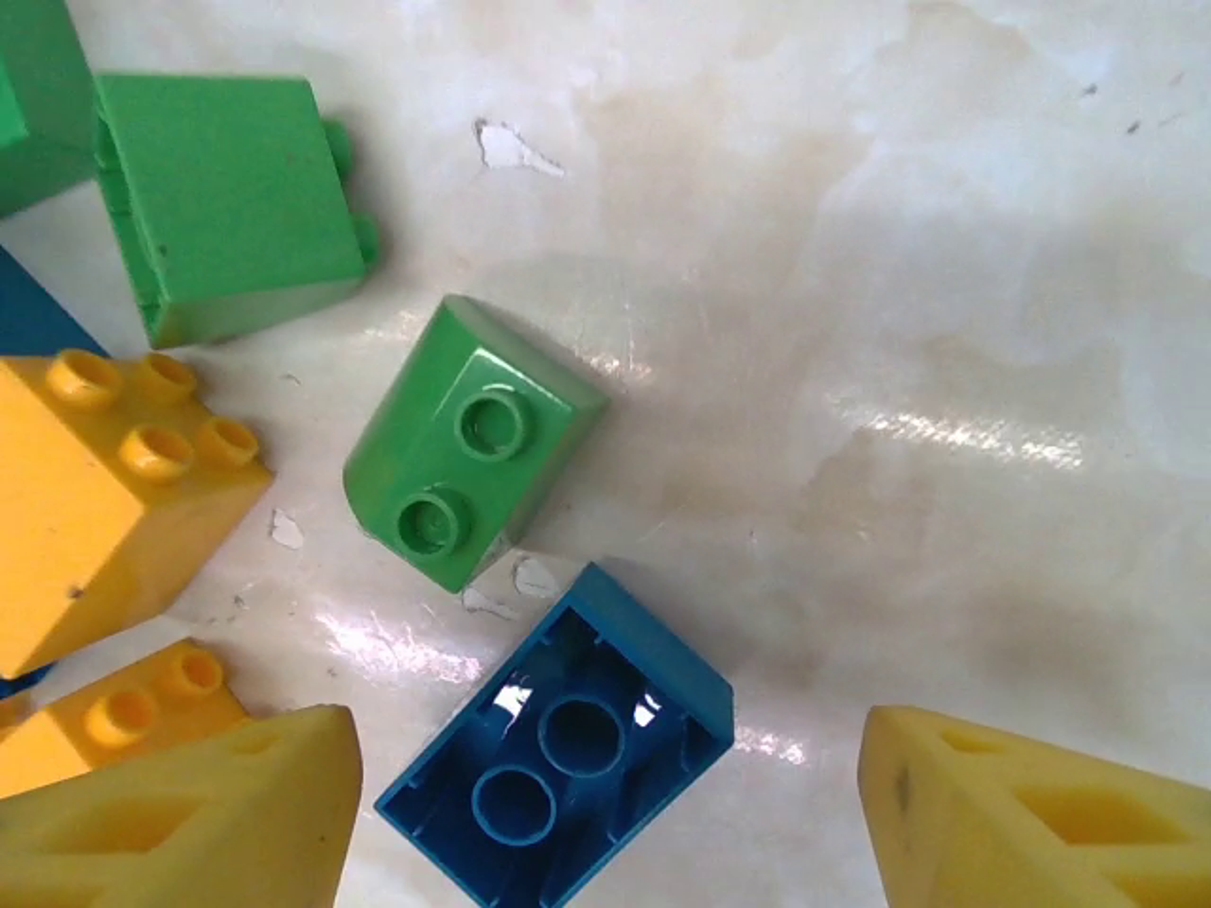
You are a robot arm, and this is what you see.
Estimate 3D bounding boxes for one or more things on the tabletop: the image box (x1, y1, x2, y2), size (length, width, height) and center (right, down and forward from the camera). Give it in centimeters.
- green toy brick: [344, 297, 607, 592], [3.2, 2.7, 3.3], [-1.9, -0.2, 11.1] cm
- green toy brick: [95, 74, 377, 348], [3.7, 3.3, 3.2], [-5.8, -3.7, 11.4] cm

